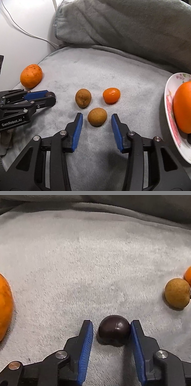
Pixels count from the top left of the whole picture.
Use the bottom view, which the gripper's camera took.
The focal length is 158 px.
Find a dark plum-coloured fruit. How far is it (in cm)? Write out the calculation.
Pixel: (114, 330)
Opposite edges: (111, 345), (117, 314)
Span in pixels = √((117 − 111)² + (345 − 314)²) = 32 px
Real span ≈ 2.4 cm
Depth = focal length × real span ÷ span in pixels = 158 × 2.4 ÷ 32 = 11.8 cm
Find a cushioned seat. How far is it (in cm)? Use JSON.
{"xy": [68, 257], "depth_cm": 16.8}
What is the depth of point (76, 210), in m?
0.242
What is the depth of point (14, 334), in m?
0.104
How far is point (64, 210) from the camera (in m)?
0.234
